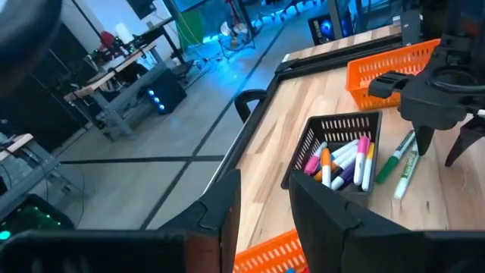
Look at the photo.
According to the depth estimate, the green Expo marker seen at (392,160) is three hundred thirty-six millimetres from the camera.
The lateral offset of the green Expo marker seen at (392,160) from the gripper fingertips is one hundred ninety-four millimetres to the right.
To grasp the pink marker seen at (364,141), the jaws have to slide right.
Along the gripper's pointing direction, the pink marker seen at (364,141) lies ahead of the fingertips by two hundred forty-three millimetres.
